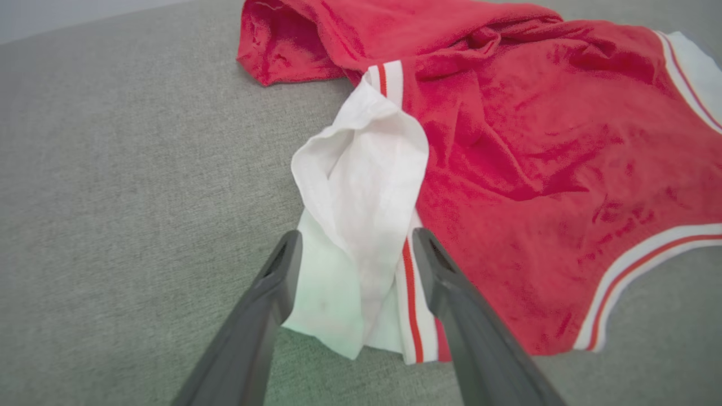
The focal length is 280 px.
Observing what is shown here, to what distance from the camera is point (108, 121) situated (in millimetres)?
185

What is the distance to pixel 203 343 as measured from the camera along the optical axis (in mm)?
127

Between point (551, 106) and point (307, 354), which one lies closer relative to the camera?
point (307, 354)

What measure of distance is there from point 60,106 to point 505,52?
33.4 centimetres

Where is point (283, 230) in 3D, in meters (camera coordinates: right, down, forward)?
(-0.041, 0.020, 0.150)

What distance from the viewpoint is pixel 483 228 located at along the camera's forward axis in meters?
0.146

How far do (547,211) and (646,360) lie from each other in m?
0.095

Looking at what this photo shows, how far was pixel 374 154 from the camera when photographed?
0.424 feet

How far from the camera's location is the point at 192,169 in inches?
6.56

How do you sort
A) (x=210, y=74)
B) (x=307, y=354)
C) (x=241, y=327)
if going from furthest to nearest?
1. (x=210, y=74)
2. (x=307, y=354)
3. (x=241, y=327)

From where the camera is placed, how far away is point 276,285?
0.074 metres

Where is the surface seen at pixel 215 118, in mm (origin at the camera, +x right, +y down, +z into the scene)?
(-97, -52, 186)

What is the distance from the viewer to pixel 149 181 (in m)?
0.162

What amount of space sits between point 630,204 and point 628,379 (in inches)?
3.89

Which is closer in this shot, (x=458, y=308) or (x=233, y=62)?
(x=458, y=308)

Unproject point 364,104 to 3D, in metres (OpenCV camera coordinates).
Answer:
(0.003, -0.044, 0.135)

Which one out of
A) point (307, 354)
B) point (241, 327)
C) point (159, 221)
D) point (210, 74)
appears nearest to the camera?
point (241, 327)

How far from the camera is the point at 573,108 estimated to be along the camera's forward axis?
0.640 feet

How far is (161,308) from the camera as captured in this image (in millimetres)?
132

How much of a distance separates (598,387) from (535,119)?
0.162 metres

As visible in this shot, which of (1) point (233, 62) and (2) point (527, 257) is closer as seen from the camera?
(2) point (527, 257)

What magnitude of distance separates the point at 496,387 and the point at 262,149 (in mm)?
164

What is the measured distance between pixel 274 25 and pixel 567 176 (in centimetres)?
23.2
